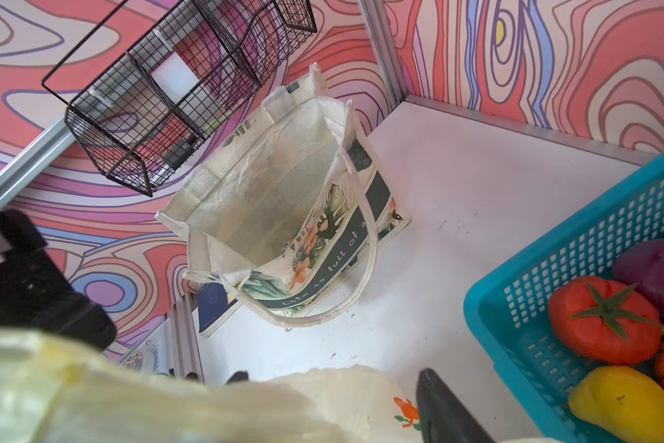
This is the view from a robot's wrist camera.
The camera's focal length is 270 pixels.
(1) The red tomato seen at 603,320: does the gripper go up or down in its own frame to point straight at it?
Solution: Down
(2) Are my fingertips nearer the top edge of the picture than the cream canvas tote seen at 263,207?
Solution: No
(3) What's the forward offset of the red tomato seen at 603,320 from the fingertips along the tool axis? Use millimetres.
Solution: 119mm
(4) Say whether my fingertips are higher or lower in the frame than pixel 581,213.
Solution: Lower
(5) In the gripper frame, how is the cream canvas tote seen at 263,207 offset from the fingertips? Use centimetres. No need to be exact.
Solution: 11cm to the left, 8cm down, 36cm forward
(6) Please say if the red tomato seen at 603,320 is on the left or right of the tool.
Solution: Right
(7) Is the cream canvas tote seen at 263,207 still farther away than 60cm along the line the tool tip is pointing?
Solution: No
